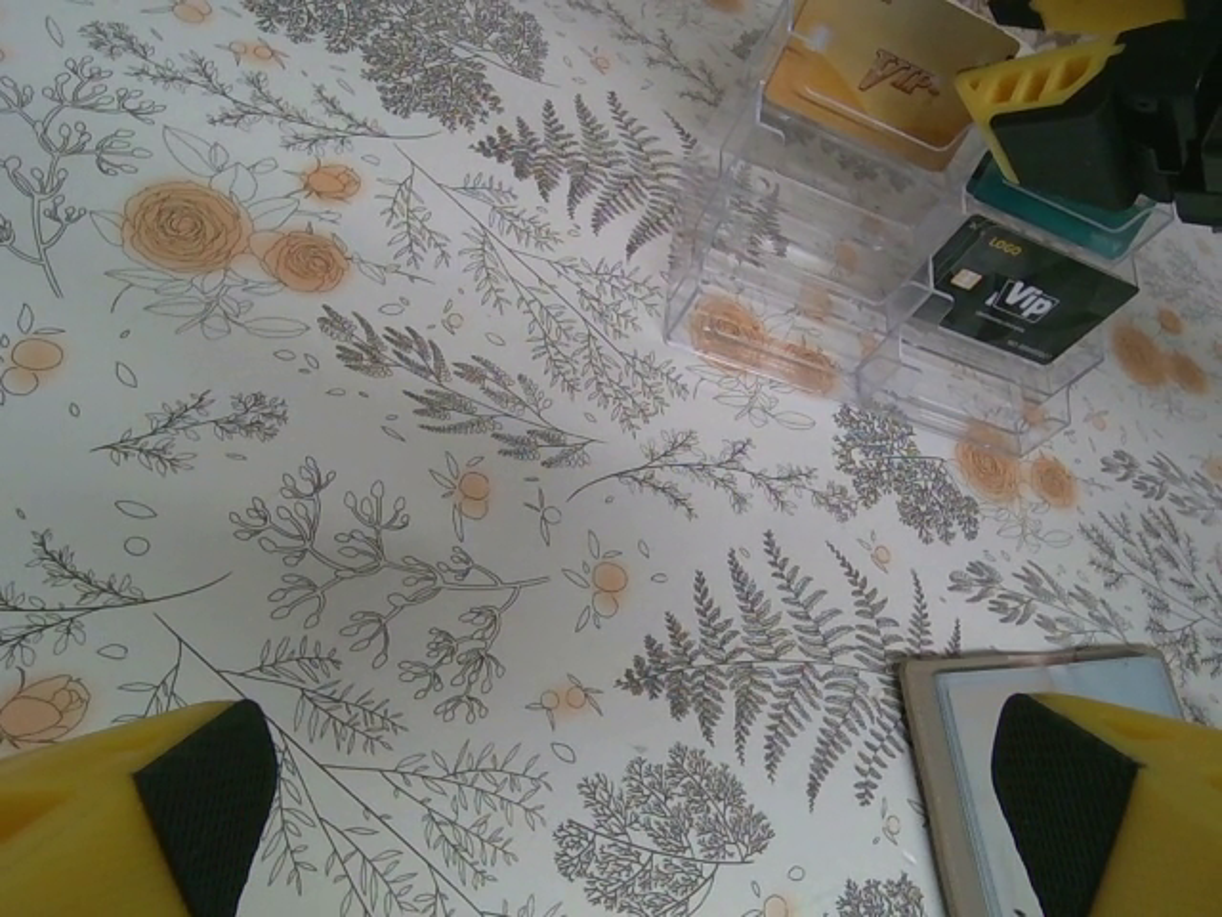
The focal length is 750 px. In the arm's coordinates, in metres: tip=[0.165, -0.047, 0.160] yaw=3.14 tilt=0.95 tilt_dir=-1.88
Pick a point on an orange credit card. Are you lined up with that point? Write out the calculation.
Orange credit card: pixel (867, 67)
Where the gripper would land if it went straight down: (434, 774)
Offset right in the image: about 0.129 m
Offset up in the image: about 0.252 m
Image right, in the arm's axes = (cos(yaw), sin(yaw)) = (cos(3.14), sin(3.14)) = (-1.000, 0.002)
Image up, in the arm's axes = (-sin(yaw), cos(yaw)) = (-0.002, -1.000)
Move = offset right * image right + offset up * image up = 0.129 * (-1.000, 0.002) + 0.252 * (-0.002, -1.000) = (-0.130, -0.252) m
New position = tip + move = (0.165, -0.047) + (-0.130, -0.252) = (0.035, -0.299) m
Distance to move = sqrt((-0.130)^2 + (-0.252)^2) = 0.284 m
Lined up (within 0.02 m)? 0.284 >= 0.02, so no
